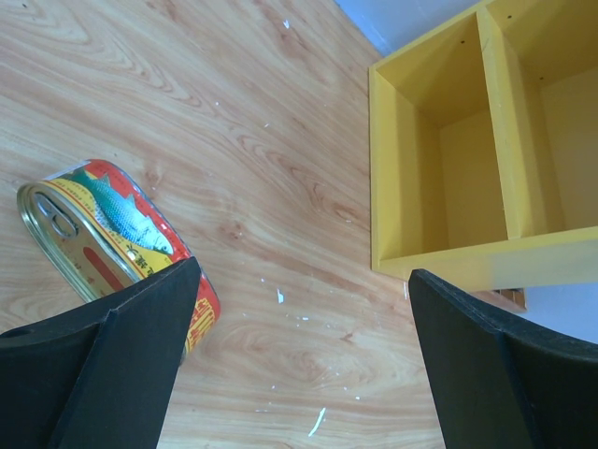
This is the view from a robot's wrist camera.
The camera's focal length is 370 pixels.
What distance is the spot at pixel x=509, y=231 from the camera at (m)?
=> It's roughly 0.389 m from the lens.
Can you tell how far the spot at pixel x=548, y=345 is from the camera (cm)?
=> It's about 7.3 cm away.
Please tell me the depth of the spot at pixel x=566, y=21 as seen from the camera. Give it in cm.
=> 49.7 cm, roughly.
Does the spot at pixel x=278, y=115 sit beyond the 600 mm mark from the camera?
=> No.
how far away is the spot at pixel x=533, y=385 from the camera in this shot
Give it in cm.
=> Maybe 7.0 cm.
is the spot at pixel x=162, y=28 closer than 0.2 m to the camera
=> No.
